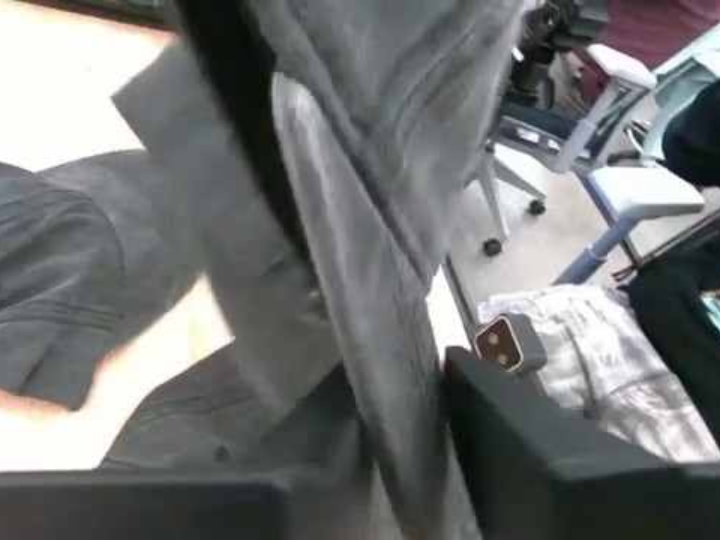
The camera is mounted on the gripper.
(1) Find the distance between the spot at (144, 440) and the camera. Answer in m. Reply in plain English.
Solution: Relative to the camera, the spot at (144, 440) sits at a depth of 0.265 meters.
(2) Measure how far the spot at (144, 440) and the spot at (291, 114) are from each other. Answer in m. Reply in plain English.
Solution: The segment joining the spot at (144, 440) and the spot at (291, 114) has a length of 0.254 meters.
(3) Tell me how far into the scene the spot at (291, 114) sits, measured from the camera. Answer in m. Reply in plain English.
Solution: The spot at (291, 114) appears at a camera distance of 0.066 meters.
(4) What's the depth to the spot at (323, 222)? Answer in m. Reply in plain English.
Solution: The image puts the spot at (323, 222) at a depth of 0.071 meters.
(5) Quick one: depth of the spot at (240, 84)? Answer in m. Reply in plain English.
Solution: The range from the camera to the spot at (240, 84) is 0.081 meters.
